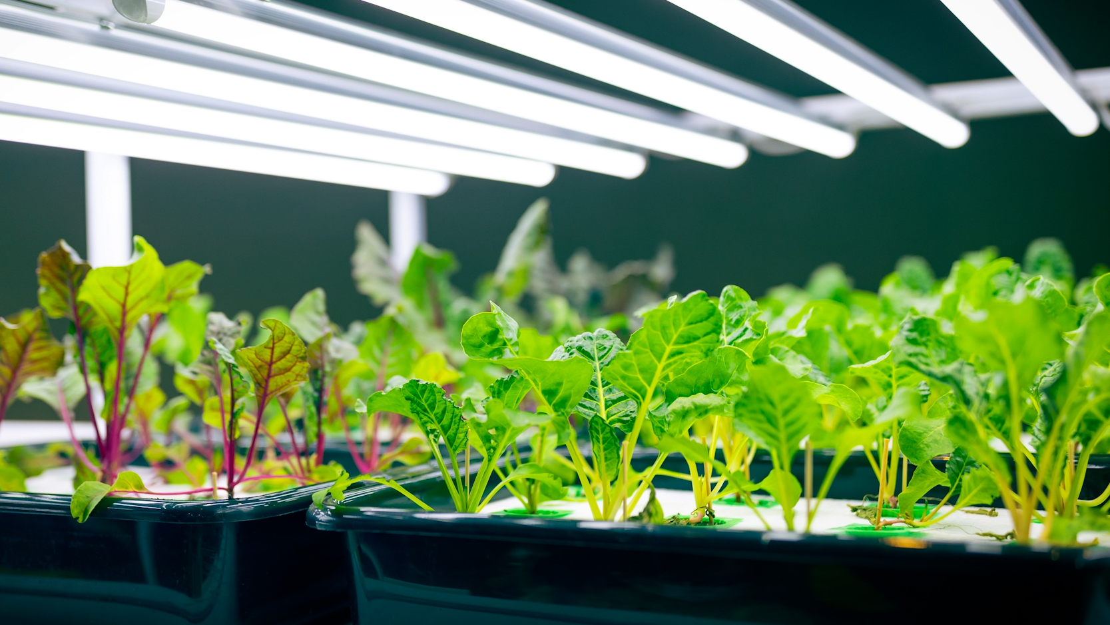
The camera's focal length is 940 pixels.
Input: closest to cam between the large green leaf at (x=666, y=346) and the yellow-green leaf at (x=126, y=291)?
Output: the large green leaf
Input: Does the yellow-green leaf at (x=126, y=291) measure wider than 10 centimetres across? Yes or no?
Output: no
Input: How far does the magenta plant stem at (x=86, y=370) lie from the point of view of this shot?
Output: 75.4 centimetres
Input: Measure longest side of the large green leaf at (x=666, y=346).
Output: 7.9 centimetres
